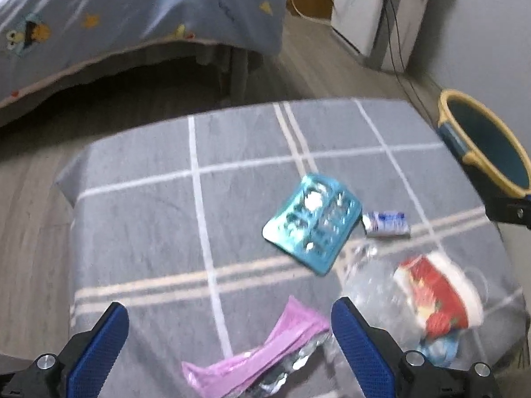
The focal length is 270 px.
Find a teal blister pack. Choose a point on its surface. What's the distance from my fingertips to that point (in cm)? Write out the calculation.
Where the fingertips would meet: at (230, 300), depth ≈ 13.1 cm
Teal blister pack: at (312, 226), depth ≈ 24.6 cm
Forward = object depth − fingertip depth = 24.6 − 13.1 = 11.5 cm
Right of the fingertips ≈ 7.7 cm
Down from the fingertips ≈ -3.8 cm
Straight-line distance = √(forward² + right² + down²) = √(11.5² + 7.7² + (-3.8)²) = 14.4 cm
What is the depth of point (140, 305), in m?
0.220
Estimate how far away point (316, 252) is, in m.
0.236
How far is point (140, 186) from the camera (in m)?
0.283
